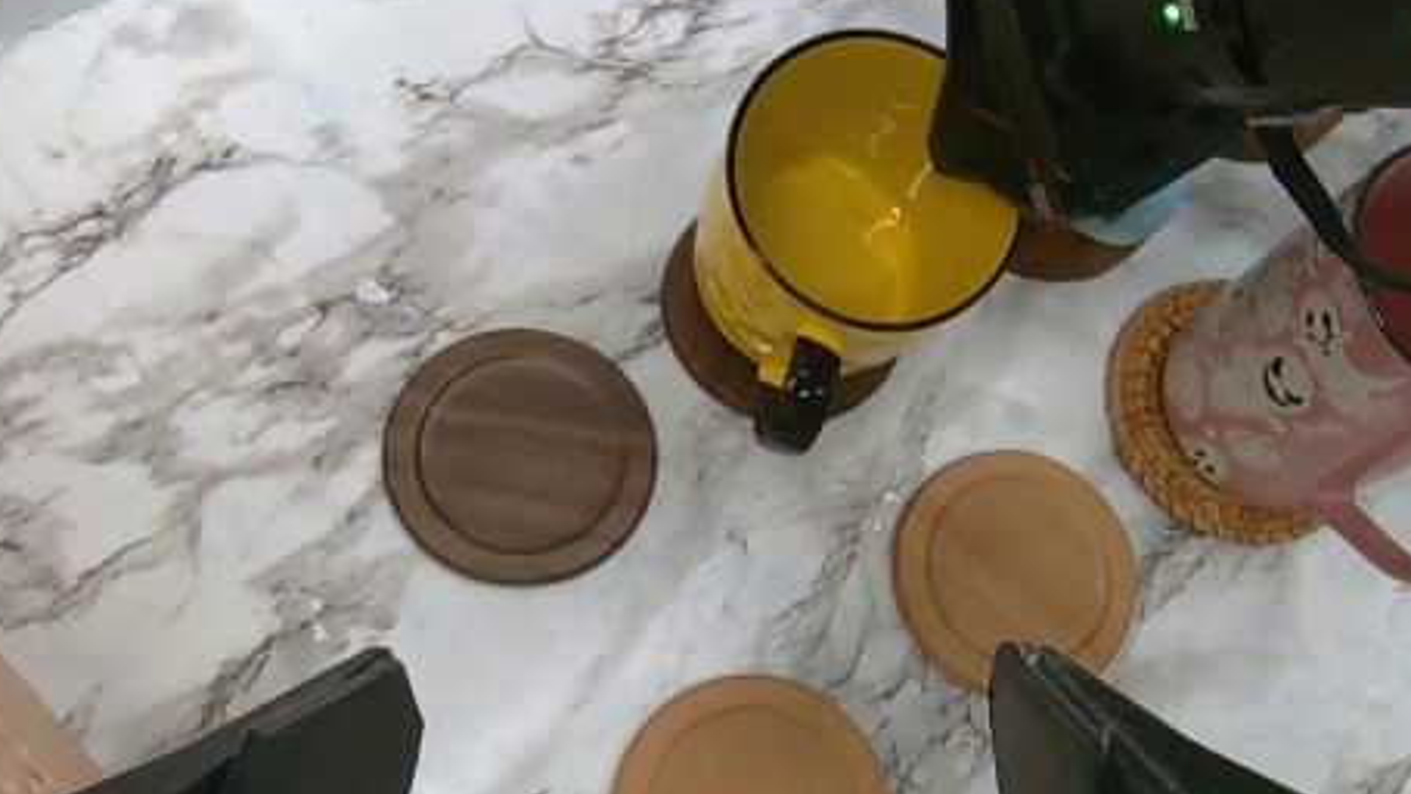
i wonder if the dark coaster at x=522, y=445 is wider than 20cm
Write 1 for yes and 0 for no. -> 0
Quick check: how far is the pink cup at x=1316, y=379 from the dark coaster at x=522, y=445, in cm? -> ~25.3cm
